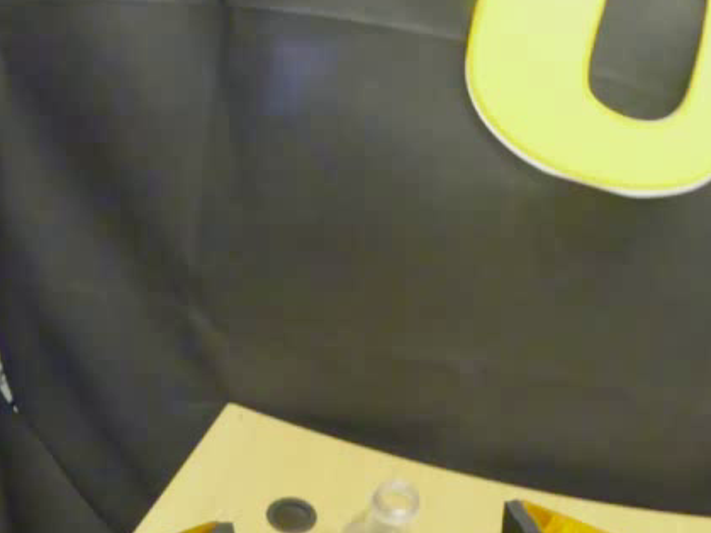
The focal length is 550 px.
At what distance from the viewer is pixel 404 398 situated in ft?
2.25

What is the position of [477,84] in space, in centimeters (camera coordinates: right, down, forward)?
(11.9, -20.5, 49.7)

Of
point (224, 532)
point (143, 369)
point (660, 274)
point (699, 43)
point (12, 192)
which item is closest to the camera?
point (224, 532)

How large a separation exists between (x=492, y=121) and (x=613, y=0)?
0.638ft

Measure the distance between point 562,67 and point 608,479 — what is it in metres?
0.64

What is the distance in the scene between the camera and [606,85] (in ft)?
1.54

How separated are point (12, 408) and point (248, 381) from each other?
0.47 m

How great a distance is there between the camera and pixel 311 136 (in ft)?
1.84

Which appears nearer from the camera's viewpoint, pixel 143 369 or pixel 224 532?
pixel 224 532

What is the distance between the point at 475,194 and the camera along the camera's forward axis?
55.0 cm

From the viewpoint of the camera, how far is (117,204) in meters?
0.64

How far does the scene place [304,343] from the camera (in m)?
0.68

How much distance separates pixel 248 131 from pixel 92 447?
0.69 meters

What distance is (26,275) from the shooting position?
0.67 metres

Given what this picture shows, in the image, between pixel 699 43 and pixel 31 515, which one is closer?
pixel 699 43

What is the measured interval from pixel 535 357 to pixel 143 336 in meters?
0.52

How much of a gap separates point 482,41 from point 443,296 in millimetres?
318

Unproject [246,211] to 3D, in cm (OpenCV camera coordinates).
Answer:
(-12.5, -7.3, 61.3)

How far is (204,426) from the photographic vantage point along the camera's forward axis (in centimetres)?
76.9

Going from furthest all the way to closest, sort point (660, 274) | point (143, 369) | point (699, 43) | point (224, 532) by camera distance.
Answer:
point (143, 369)
point (660, 274)
point (699, 43)
point (224, 532)

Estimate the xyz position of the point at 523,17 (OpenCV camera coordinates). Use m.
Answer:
(0.162, -0.276, 0.458)

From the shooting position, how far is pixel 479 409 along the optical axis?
669mm

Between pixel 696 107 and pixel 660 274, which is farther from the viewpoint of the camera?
pixel 660 274
